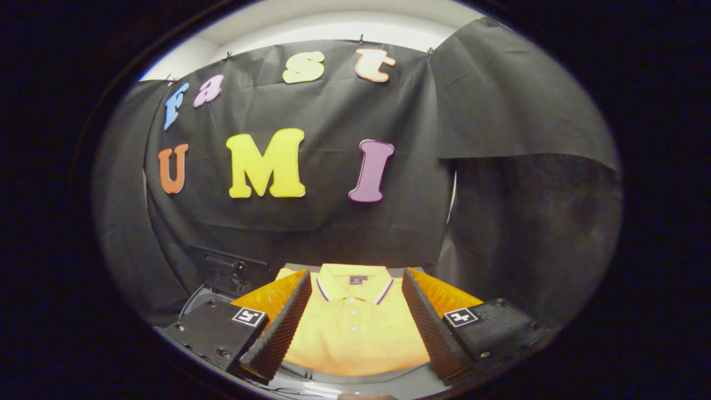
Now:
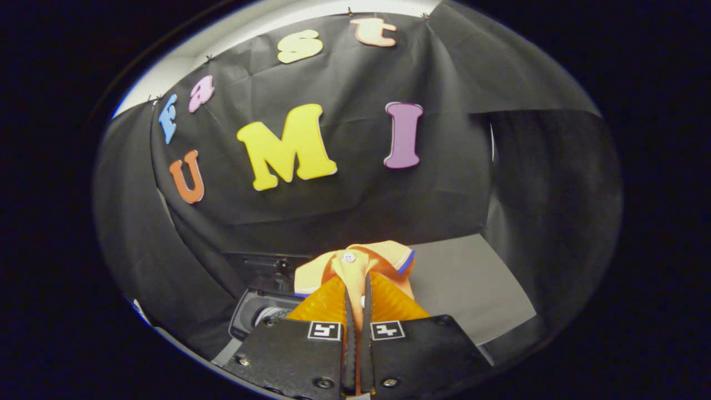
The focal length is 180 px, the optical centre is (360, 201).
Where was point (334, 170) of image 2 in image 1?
[302, 193]
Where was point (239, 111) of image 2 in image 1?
[235, 119]
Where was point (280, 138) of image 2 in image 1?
[262, 154]
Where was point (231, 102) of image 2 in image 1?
[231, 108]
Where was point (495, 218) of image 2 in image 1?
[447, 257]
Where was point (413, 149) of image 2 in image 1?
[378, 185]
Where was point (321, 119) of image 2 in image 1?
[301, 144]
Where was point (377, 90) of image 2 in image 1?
[358, 125]
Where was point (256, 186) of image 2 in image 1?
[231, 193]
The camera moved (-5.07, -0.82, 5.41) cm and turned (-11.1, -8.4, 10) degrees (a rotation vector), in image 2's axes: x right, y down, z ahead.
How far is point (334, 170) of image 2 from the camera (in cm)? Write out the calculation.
Match in image 1: (302, 193)
Lens distortion: small
With the camera's turn undone = (302, 193) rotated by (11.1, 8.4, -10) degrees = (325, 166)
Parallax in x = 325 - 334 = -9 px, too small to triangulate
Estimated depth ≈ 64.8 cm
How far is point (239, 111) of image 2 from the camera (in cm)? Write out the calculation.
Match in image 1: (235, 119)
Lens distortion: too large to triangulate
Estimated depth ≈ 50.5 cm
